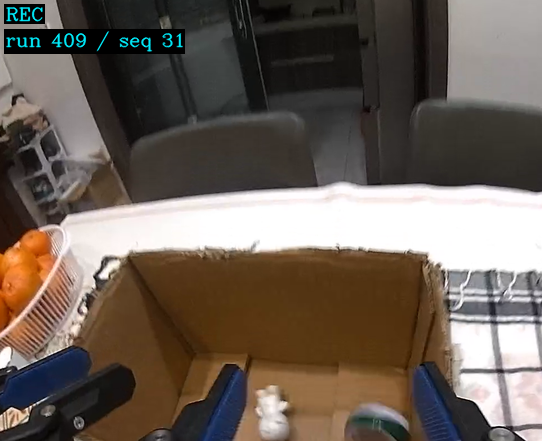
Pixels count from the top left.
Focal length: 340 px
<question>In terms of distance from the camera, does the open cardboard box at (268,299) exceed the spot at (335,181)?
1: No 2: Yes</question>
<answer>1: No</answer>
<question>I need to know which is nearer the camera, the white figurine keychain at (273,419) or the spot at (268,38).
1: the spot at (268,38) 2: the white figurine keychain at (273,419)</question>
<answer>2: the white figurine keychain at (273,419)</answer>
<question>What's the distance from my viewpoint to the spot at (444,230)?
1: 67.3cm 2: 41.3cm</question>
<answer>2: 41.3cm</answer>
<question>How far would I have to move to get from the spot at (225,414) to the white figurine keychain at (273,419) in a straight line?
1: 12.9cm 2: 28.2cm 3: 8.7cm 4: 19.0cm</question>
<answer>4: 19.0cm</answer>
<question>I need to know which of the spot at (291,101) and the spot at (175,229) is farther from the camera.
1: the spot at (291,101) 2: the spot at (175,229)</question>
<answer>1: the spot at (291,101)</answer>
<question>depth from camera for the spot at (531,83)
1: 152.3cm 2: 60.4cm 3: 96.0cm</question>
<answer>3: 96.0cm</answer>
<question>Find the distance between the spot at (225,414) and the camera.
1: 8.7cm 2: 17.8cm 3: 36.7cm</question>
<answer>1: 8.7cm</answer>
